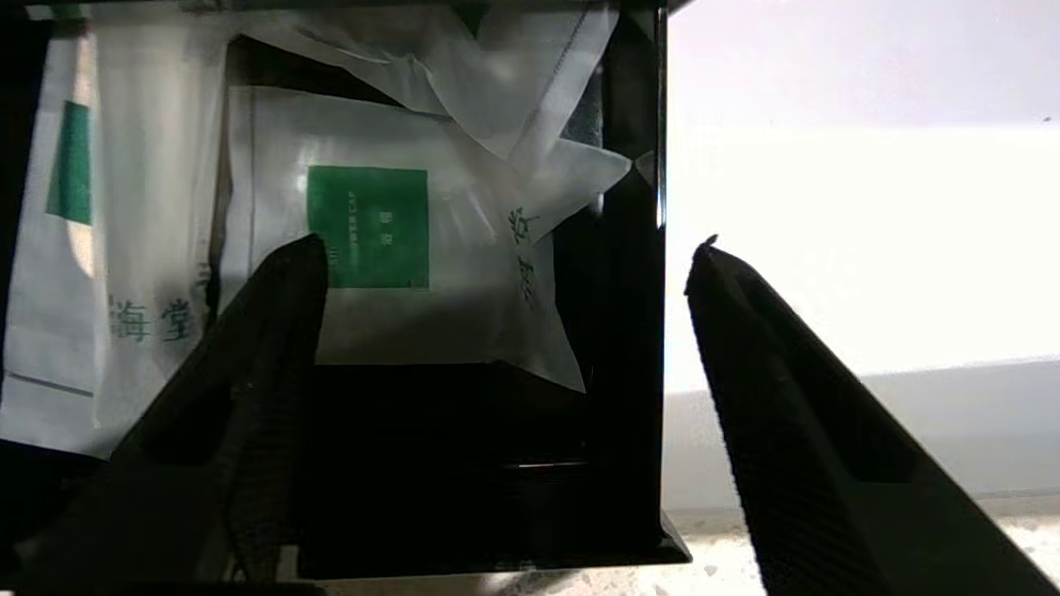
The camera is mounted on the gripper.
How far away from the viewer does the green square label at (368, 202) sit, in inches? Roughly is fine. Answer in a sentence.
Along the camera's viewing axis, the green square label at (368, 202) is 7 inches out.

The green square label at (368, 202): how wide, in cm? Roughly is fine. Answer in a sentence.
The physical width of the green square label at (368, 202) comes out to 3 centimeters.

